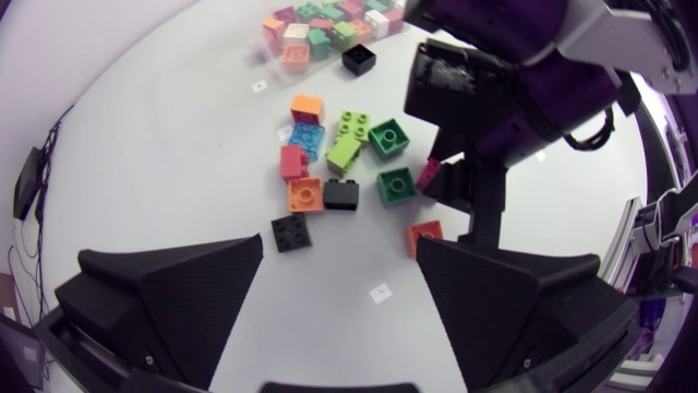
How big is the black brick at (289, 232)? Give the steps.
Physical size ≈ 3.2 cm
Opposite edges: (274, 236), (307, 228)
Size in pixels = √((307 − 274)² + (236 − 228)²) = 34 px
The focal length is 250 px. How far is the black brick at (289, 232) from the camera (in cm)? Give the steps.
Distance = focal length × physical size / size in pixels = 250 × 3.2 / 34 = 23.5 cm
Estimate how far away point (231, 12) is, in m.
0.36
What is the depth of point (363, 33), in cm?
29.2
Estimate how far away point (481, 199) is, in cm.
14.8
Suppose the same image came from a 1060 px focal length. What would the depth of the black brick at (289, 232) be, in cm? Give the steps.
Distance = focal length × physical size / size in pixels = 1060 × 3.2 / 34 = 99.8 cm
